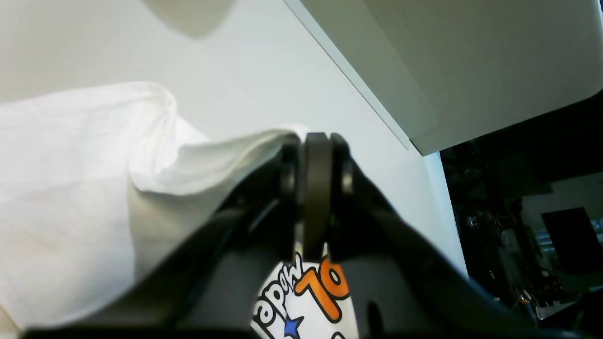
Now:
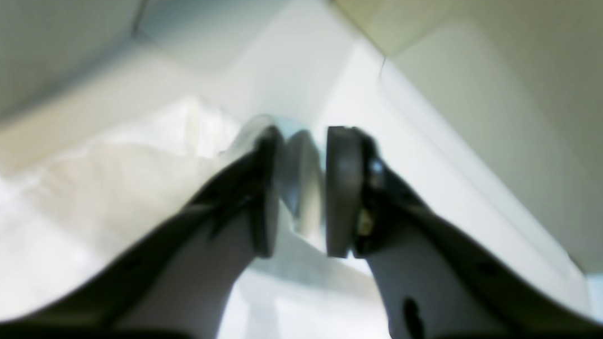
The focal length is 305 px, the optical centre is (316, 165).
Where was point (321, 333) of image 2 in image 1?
[276, 83]
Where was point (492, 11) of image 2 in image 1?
out of view
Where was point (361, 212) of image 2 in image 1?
on the gripper
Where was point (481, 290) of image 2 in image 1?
on the gripper
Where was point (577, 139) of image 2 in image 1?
[412, 16]
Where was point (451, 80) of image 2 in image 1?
out of view
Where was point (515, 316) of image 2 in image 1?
on the gripper
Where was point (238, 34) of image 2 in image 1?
out of view
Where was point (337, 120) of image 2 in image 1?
out of view
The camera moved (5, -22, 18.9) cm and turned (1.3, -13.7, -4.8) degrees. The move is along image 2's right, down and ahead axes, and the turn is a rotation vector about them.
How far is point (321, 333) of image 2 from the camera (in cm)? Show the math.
Match in image 1: (276, 83)
Lens distortion: small
With the camera's turn undone = (276, 83) rotated by (-1.3, 13.7, 4.8) degrees = (356, 90)
Parallax in y = 90 - 333 = -243 px
Pixels from centre = 90 - 165 = -75 px
Depth = (focal length * move down - pixels from centre * move ahead) / parallax = (305 * (-22) - (-75) * 18.9) / (-243) = (-6710 - (-1417.5)) / (-243) = -5292.5 / (-243) = 21.8 cm
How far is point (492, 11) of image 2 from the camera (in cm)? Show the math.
Match in image 1: out of view, so can't triangulate
Depth ≈ 26.2 cm
